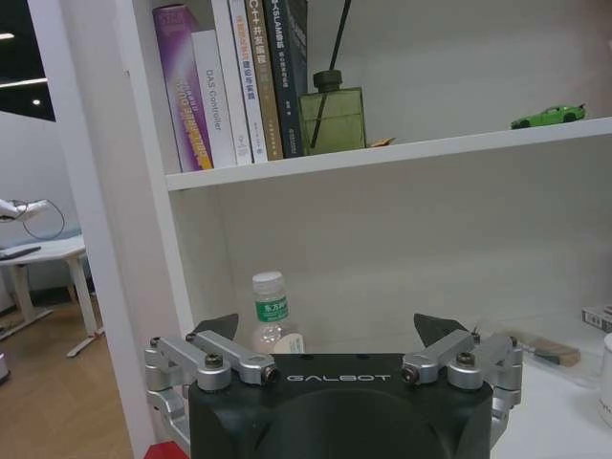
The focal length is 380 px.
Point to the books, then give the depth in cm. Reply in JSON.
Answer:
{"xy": [230, 81], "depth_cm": 46.2}

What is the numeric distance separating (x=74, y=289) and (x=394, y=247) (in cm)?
407.5

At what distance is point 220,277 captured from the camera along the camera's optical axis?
0.617 metres

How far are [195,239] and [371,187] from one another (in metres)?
0.324

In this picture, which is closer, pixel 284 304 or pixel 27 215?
pixel 284 304

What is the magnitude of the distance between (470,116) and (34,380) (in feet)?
9.291

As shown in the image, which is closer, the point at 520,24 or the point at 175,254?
the point at 175,254

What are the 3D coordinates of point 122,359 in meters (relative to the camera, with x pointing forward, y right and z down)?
(0.726, -0.355, 0.239)

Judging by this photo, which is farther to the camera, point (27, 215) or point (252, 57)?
point (27, 215)

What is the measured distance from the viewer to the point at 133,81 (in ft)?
1.349

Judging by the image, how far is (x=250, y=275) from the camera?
0.699 m

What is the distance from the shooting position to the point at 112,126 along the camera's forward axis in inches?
25.94

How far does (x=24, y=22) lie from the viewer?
4331mm

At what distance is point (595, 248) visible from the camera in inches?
27.18

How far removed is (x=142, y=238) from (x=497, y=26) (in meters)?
0.721

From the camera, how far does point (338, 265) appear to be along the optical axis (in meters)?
0.696

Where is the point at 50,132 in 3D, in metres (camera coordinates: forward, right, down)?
(4.197, -2.879, -1.162)

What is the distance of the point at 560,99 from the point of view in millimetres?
643

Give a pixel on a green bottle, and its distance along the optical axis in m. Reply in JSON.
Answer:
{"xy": [333, 117], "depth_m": 0.528}
